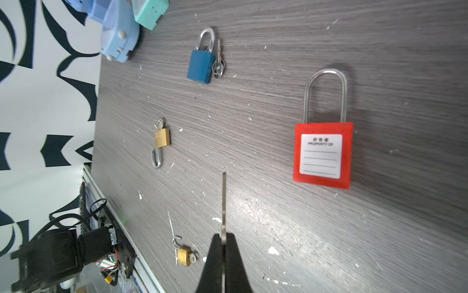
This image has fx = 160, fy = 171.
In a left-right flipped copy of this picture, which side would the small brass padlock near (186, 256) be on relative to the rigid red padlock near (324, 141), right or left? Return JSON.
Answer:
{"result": "right"}
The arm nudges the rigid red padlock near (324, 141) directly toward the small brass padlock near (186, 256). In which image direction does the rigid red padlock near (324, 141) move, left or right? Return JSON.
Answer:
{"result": "left"}
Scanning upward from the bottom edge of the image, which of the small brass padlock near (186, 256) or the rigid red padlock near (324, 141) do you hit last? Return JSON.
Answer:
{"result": "the rigid red padlock"}
